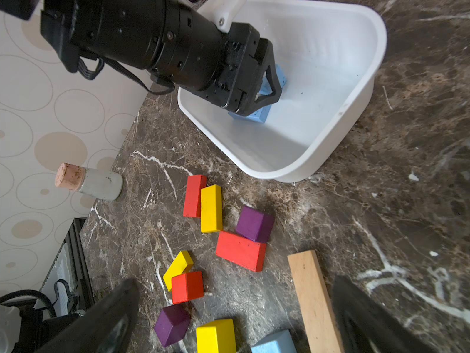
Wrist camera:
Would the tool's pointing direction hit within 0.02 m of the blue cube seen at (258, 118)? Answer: No
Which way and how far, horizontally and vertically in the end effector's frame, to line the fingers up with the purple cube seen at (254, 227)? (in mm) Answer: The in-plane displacement from the gripper axis to the purple cube seen at (254, 227) amounts to 20 mm right and 54 mm down.
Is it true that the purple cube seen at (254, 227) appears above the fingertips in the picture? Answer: Yes.
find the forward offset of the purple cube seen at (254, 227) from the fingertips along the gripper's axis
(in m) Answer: To be level with the purple cube seen at (254, 227), the gripper must still advance 0.104 m.
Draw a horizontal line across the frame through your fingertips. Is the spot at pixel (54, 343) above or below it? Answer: The spot at pixel (54, 343) appears below the fingertips in the frame.
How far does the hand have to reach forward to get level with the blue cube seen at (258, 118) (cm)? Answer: Counting only the direction the gripper points, the blue cube seen at (258, 118) is ahead of the jaw tips by 20.5 cm.
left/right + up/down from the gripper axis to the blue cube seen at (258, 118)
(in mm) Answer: In the tool frame, pointing the fingers straight at the blue cube seen at (258, 118) calls for a shift of 29 mm right and 33 mm up.
